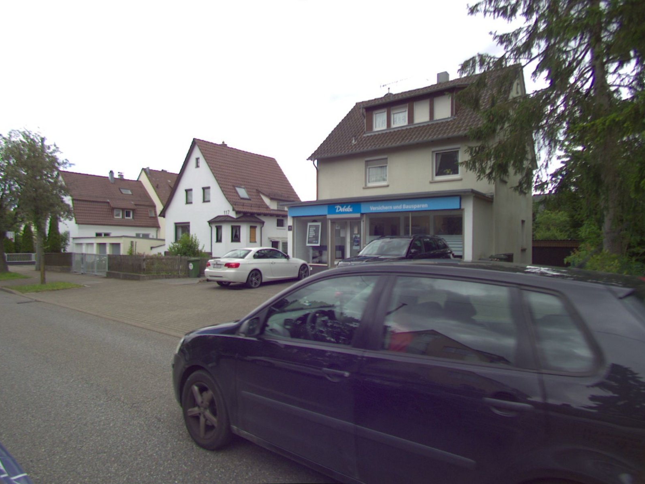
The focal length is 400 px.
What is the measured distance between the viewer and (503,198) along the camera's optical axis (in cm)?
1679

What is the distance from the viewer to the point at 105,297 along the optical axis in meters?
12.6

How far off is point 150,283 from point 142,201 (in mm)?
38045

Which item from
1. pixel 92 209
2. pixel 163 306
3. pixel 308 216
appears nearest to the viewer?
pixel 163 306

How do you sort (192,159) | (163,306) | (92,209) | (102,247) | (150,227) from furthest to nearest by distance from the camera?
(150,227) → (92,209) → (102,247) → (192,159) → (163,306)

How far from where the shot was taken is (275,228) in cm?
3199

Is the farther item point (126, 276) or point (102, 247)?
point (102, 247)

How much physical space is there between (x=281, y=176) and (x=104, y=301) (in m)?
26.6

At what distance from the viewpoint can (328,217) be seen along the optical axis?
665 inches

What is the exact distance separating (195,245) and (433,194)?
471 inches

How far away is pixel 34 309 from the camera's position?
10.7m

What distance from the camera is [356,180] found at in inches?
757

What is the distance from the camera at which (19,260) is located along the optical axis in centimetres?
3776

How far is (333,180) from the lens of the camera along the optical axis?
2000 cm

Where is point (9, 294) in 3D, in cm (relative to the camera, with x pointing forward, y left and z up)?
(1458, 1173, -192)

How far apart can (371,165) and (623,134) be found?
11.7 metres

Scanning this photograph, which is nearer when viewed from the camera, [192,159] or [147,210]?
[192,159]

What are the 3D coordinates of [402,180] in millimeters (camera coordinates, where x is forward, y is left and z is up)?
(17855, -3523, 2660)

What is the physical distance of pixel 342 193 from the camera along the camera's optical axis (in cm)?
1966

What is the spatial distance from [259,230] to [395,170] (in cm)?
1446

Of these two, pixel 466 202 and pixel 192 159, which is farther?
pixel 192 159

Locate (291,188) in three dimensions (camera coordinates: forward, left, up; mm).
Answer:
(37020, 2903, 4780)

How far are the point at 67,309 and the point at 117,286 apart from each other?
18.5ft
